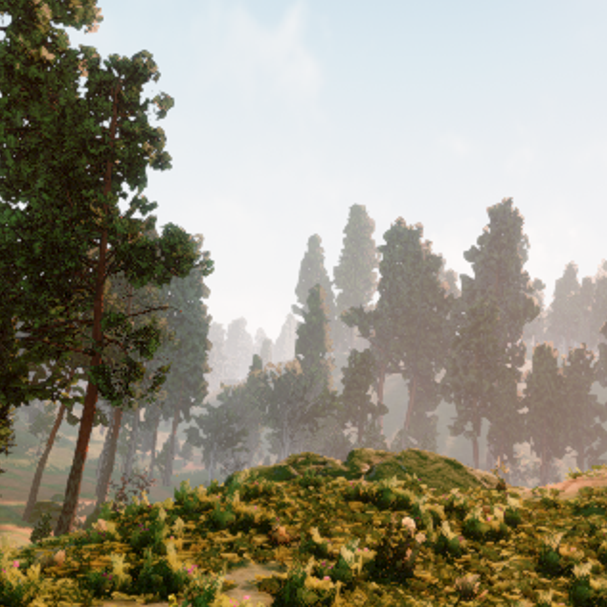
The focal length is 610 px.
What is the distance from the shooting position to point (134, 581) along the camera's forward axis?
667 cm

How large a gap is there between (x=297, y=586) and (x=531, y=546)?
5404mm

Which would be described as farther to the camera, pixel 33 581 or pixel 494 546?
pixel 494 546

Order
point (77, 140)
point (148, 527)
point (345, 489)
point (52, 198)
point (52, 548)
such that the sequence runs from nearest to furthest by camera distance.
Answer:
point (148, 527) < point (52, 548) < point (345, 489) < point (52, 198) < point (77, 140)

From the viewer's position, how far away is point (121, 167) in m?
35.3

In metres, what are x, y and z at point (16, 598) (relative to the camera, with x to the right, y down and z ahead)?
(-2.38, 2.48, 5.33)

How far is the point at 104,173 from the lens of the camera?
3570 centimetres

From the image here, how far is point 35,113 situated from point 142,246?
8394 mm

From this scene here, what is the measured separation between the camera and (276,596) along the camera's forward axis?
22.0ft

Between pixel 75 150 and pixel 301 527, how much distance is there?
29611mm

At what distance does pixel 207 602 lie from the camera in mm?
5252

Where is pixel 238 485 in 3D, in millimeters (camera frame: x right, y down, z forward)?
(-1190, 3500, 11809)

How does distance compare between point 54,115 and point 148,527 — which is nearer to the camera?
point 148,527

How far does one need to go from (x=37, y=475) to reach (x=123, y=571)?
67.4 meters

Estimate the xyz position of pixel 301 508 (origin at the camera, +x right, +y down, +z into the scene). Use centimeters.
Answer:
(1, 353, 1047)

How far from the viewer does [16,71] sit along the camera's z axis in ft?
109

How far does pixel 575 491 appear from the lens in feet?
44.2

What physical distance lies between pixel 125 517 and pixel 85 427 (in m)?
22.7

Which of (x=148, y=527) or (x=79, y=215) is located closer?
(x=148, y=527)

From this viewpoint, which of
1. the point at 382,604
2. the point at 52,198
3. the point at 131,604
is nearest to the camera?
the point at 131,604

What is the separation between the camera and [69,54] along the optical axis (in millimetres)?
38915

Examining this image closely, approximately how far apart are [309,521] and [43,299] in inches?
1110

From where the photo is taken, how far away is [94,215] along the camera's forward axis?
32731 mm
